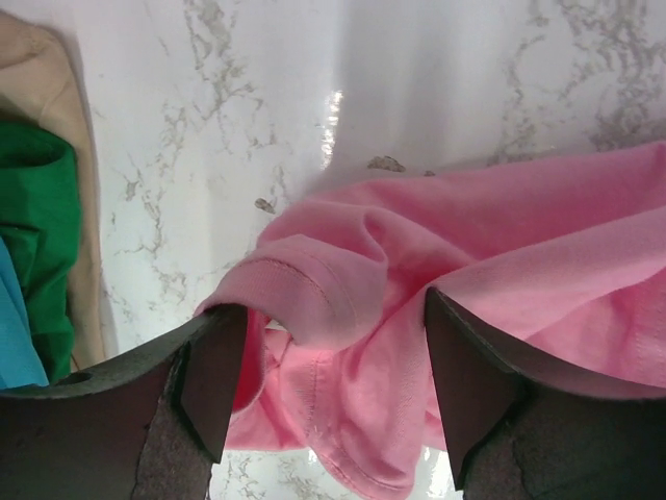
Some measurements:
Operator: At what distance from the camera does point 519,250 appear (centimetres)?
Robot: 14.4 centimetres
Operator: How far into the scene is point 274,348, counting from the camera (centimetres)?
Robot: 17.4 centimetres
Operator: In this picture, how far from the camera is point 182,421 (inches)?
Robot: 3.5 inches
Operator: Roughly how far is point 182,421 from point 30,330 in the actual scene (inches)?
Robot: 6.9 inches
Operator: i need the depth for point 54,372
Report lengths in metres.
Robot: 0.239 metres
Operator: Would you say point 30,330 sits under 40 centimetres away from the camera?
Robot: Yes
